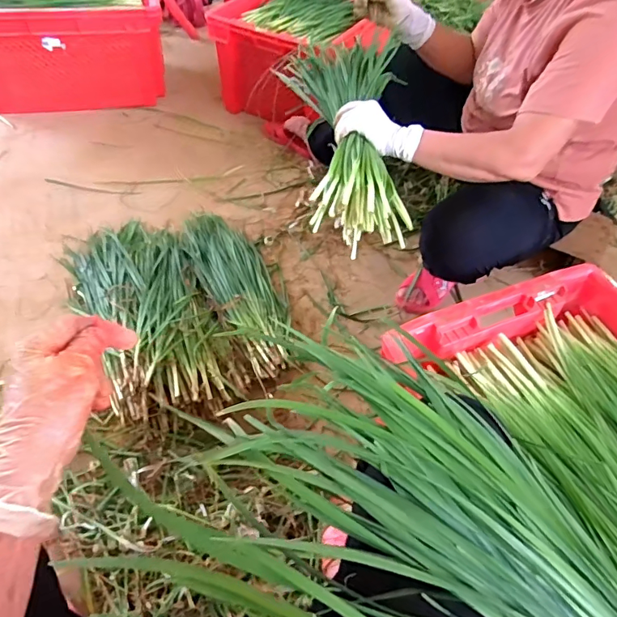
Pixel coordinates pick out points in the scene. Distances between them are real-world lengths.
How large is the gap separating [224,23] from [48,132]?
67.0 centimetres

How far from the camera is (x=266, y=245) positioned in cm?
124.5

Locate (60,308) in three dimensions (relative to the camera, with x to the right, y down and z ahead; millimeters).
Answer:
(-560, -1, 1055)

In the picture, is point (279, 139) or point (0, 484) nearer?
point (0, 484)

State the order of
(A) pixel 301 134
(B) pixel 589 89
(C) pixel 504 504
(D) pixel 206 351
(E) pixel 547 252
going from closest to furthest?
(C) pixel 504 504 < (B) pixel 589 89 < (D) pixel 206 351 < (E) pixel 547 252 < (A) pixel 301 134

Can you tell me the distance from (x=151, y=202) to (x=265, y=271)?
1.463 ft

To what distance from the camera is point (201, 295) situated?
3.520ft

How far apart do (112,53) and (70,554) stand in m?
1.47

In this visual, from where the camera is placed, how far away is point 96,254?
1114 millimetres

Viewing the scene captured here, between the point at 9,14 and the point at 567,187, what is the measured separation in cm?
159.3

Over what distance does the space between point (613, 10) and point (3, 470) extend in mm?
940

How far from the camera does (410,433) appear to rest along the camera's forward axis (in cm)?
41.4

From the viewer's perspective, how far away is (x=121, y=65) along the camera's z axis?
61.11 inches

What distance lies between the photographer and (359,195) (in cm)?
76.4

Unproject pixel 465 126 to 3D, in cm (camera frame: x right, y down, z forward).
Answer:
(35.1, -40.6, 104.2)

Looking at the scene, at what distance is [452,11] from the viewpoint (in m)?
2.24

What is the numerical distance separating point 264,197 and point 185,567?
1.15 m

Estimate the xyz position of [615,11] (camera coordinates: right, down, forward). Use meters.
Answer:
(0.460, -0.444, 0.699)

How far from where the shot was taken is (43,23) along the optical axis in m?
1.41

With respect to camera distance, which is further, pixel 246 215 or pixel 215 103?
pixel 215 103

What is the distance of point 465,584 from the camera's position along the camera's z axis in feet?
1.22

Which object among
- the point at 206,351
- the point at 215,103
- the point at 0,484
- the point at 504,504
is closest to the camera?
the point at 0,484

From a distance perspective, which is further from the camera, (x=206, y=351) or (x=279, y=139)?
(x=279, y=139)
